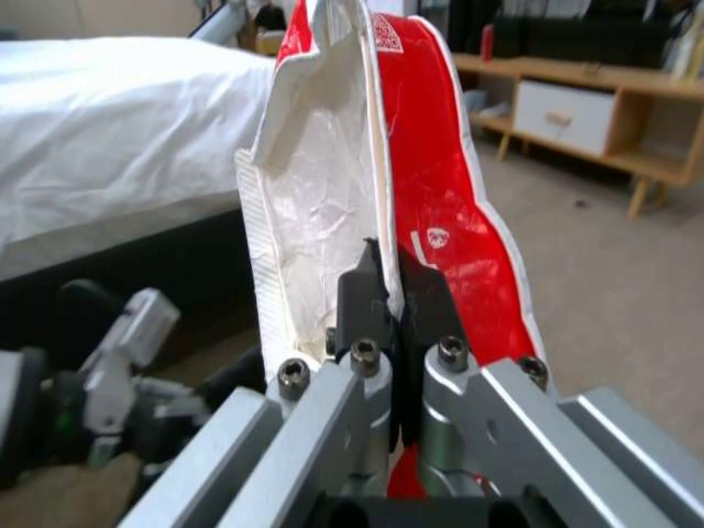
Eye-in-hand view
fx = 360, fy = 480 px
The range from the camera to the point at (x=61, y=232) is 58.6 centimeters.
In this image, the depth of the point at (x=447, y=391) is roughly 8.8 centimeters.
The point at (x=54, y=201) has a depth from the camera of 57.1 centimeters.
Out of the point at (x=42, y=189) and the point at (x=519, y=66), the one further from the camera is the point at (x=519, y=66).
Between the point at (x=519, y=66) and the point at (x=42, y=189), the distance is 190.4 centimeters.
